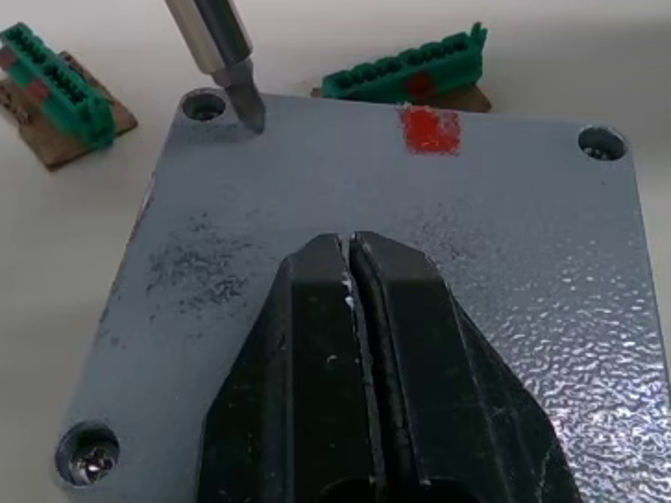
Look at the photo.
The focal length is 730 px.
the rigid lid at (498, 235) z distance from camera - 11.0cm
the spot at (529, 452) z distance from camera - 7.1cm
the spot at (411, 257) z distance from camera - 9.8cm
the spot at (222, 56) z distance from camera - 11.5cm
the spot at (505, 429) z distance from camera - 7.2cm
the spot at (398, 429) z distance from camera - 6.7cm
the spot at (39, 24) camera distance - 21.1cm
